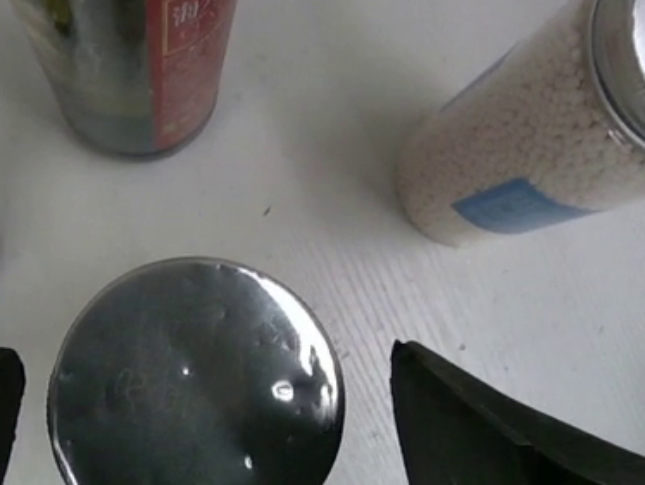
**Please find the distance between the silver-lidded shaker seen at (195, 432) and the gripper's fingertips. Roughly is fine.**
1 inch.

